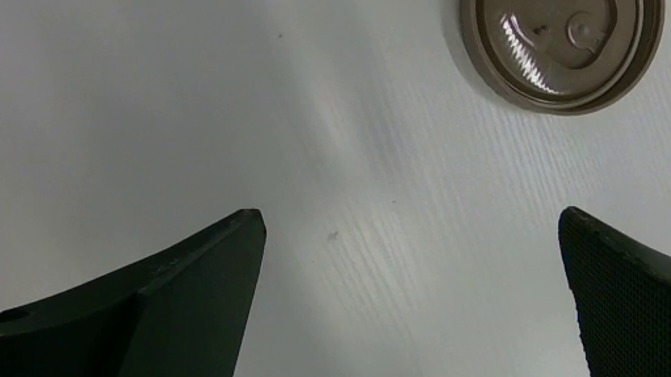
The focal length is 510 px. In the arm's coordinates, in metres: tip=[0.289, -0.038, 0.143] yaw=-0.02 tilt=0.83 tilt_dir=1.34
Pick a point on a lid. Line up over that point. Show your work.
Lid: pixel (563, 13)
Where the gripper would land: (357, 178)
Error right in the image ≈ 0.117 m
Error up in the image ≈ 0.089 m
Image right, in the arm's axes = (cos(yaw), sin(yaw)) = (cos(-0.02), sin(-0.02)) = (1.000, -0.020)
Image up, in the arm's axes = (-sin(yaw), cos(yaw)) = (0.020, 1.000)
Move = error right · image right + error up · image up = 0.117 · (1.000, -0.020) + 0.089 · (0.020, 1.000) = (0.119, 0.087) m
Target = tip + move = (0.289, -0.038) + (0.119, 0.087) = (0.408, 0.049) m
Distance to move = √(0.119² + 0.087²) = 0.147 m
Lined up before the move (within 0.02 m)? 0.147 ≥ 0.02, so no
